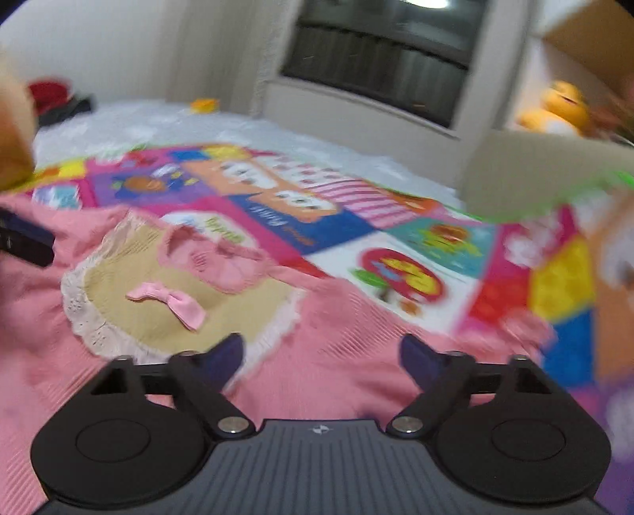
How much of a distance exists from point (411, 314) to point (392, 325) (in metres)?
0.08

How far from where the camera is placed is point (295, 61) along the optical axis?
190.7 cm

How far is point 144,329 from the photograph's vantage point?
0.19 metres

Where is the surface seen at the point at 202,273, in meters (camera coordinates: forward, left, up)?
(0.262, 0.111, -0.003)

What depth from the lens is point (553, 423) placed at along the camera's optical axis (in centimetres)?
4.6

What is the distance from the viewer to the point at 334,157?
0.91m

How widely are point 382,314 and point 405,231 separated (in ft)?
1.01

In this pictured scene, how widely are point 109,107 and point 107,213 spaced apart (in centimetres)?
140.1

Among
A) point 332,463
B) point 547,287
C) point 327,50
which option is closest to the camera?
point 332,463

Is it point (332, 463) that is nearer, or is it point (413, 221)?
point (332, 463)

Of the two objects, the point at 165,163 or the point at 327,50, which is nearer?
the point at 165,163

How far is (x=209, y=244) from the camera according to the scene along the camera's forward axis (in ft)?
1.03

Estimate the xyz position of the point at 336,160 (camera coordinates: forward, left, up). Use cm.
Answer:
(87.5, -4.7, 34.1)

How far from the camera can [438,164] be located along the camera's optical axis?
1.84 meters

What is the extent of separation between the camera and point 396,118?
1813 millimetres

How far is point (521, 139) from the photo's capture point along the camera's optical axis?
1.946 ft

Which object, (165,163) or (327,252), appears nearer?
(327,252)

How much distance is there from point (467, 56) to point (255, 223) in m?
2.12

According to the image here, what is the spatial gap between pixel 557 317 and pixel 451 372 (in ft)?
0.93

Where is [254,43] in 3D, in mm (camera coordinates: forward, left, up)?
(1730, 508, 1727)

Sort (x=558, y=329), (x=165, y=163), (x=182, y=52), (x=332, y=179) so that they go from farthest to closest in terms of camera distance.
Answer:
(x=182, y=52) > (x=332, y=179) > (x=165, y=163) > (x=558, y=329)

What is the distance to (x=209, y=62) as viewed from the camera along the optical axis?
1787 mm

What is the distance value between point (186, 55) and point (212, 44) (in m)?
0.27
